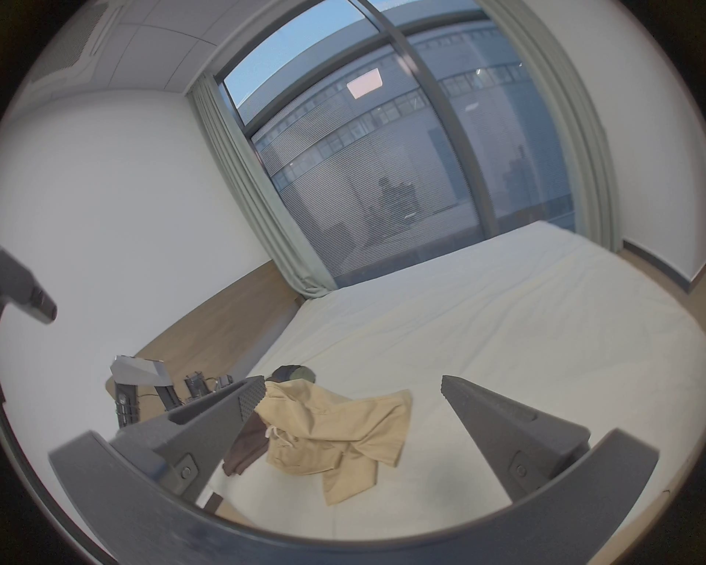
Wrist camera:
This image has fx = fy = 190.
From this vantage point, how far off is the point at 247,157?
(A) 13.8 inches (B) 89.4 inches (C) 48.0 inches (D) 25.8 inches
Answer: C
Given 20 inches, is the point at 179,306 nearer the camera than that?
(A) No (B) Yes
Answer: A
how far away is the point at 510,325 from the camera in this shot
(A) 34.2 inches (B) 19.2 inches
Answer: B
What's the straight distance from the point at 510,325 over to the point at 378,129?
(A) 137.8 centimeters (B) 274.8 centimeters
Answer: A
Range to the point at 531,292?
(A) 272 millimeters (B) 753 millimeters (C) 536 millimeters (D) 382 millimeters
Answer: C
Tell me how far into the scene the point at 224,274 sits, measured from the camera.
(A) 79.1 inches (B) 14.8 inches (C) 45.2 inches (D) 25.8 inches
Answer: C
